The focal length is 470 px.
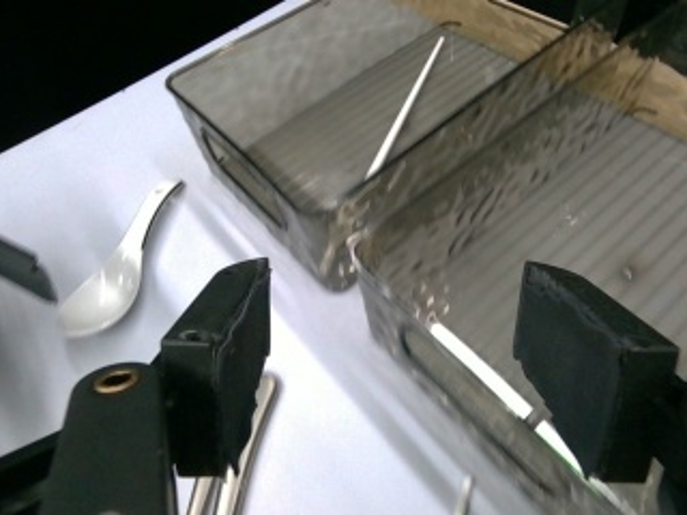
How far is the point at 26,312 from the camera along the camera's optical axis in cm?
30.2

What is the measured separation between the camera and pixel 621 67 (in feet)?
0.879

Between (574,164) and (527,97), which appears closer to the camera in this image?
(527,97)

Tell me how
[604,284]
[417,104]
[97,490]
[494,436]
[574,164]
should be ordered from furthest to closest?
[417,104], [574,164], [604,284], [494,436], [97,490]

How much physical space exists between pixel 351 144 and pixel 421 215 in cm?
14.0

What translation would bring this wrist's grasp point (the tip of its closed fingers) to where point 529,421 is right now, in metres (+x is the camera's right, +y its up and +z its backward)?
(0.050, -0.046, -0.036)

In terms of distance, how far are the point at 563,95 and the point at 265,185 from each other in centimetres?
16.1

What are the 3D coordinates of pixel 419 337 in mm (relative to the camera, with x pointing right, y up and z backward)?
(30, -32, -185)

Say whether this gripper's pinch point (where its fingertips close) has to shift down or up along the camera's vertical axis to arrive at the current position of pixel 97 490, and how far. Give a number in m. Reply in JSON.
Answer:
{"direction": "down", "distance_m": 0.017}

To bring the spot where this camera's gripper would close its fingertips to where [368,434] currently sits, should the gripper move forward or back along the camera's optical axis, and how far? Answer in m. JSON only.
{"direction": "forward", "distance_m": 0.114}

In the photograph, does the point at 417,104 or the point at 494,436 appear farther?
the point at 417,104

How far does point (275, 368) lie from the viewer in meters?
0.254

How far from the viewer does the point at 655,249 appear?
0.842 ft

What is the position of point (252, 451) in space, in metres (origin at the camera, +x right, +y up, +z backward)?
(-0.045, -0.095, -0.229)

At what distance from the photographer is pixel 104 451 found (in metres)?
0.053

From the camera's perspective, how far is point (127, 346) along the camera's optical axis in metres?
0.277

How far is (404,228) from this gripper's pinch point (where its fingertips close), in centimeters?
10.7

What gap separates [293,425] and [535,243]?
0.170m

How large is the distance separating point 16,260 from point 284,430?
0.151 metres

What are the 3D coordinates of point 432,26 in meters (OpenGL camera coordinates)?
(0.079, 0.203, -0.408)

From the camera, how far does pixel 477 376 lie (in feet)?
0.522

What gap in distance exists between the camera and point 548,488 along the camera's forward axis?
0.175 meters

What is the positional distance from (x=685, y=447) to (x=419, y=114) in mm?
318

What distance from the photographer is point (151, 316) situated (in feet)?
0.937

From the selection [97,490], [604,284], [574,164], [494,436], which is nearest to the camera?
[97,490]

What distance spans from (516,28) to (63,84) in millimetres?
411

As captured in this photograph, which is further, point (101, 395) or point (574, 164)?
point (574, 164)
